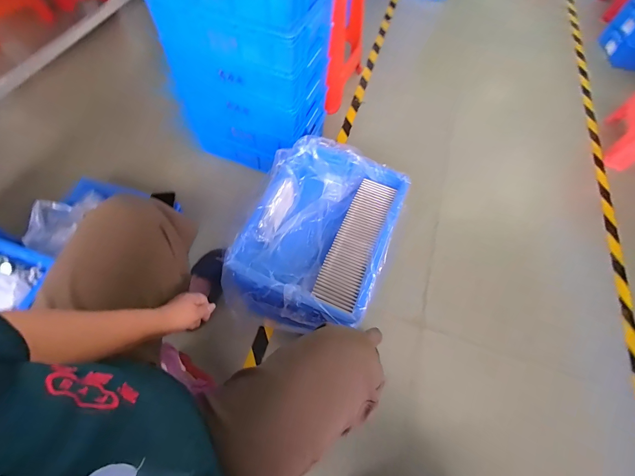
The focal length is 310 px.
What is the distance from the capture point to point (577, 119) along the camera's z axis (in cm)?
125.1

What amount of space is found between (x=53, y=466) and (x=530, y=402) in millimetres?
1333

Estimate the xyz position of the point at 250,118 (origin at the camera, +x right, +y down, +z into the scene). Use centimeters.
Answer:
(-21.2, -37.6, 97.5)

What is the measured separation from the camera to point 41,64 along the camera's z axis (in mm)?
1229

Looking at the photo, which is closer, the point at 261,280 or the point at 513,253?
the point at 261,280

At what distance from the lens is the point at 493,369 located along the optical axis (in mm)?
1156

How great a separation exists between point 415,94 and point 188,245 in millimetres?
1287

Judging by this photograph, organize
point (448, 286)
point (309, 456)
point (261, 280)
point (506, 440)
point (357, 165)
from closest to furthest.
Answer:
point (309, 456), point (261, 280), point (357, 165), point (506, 440), point (448, 286)

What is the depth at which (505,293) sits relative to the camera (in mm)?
1167

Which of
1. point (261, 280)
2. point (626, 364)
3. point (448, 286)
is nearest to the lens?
point (261, 280)

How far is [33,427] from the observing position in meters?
0.168

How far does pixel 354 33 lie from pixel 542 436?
1594 mm

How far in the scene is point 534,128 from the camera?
55.33 inches

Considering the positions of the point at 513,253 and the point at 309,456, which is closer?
the point at 309,456

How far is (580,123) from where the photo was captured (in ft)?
4.061

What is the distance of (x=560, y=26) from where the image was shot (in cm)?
158.9

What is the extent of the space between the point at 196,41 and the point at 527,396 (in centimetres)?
150.9

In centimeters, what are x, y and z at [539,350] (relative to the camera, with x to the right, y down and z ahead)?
(75.3, 38.4, 105.5)

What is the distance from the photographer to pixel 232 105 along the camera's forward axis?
94.6 centimetres

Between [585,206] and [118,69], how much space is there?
2.008 metres

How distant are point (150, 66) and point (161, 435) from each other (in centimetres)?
173.1

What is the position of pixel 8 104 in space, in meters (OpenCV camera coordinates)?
(-1.192, -0.514, 1.186)
